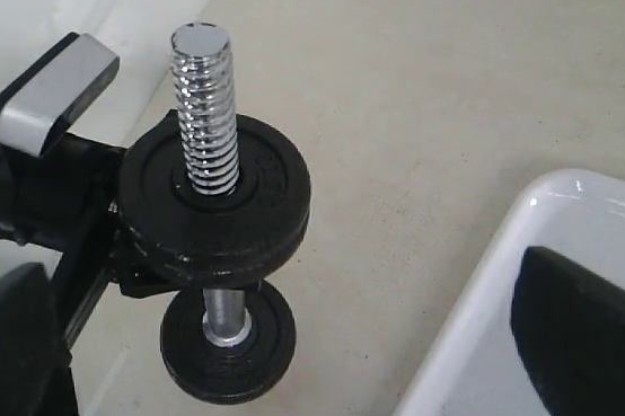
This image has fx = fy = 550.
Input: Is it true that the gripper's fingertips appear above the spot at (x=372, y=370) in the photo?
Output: Yes.
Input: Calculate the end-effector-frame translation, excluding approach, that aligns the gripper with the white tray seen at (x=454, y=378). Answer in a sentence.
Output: For the TCP to aim directly at the white tray seen at (x=454, y=378), the required in-plane correction is 106 mm right and 171 mm down.
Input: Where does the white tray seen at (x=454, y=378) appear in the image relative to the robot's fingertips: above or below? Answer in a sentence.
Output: The white tray seen at (x=454, y=378) appears below the robot's fingertips in the image.
